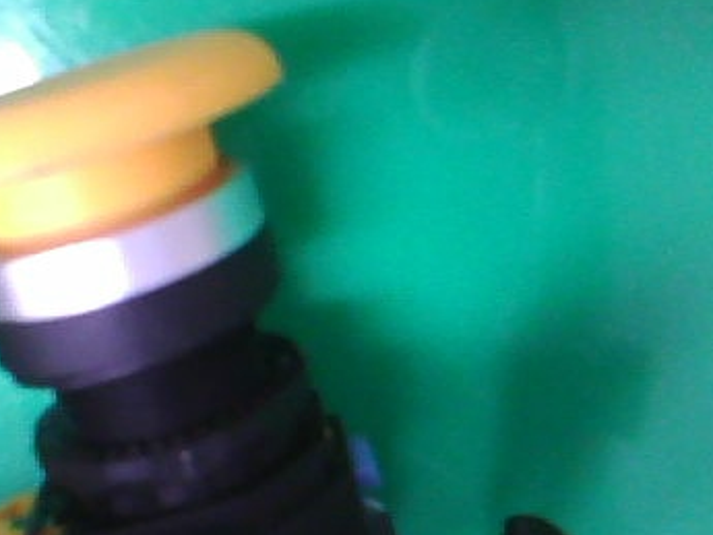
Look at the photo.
Tell me which of the button @ 129,395 and the spot at 509,149 is more distant from the lens. It would be the spot at 509,149.
How far from the camera would you say the spot at 17,139 is? Its depth is about 8.0 cm.
What is the distance between the camera and the spot at 480,496? 12.9 cm or so.
distance from camera to the spot at 397,116? 11.8 cm or so.
